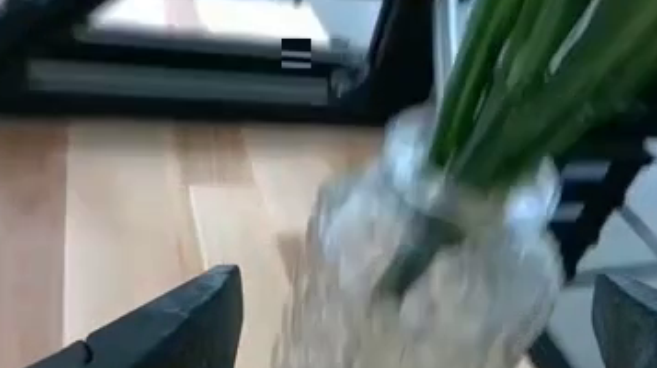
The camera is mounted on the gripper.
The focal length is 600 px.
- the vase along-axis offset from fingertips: 0.7 centimetres.
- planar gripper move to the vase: 0.6 centimetres left, 1.9 centimetres down.
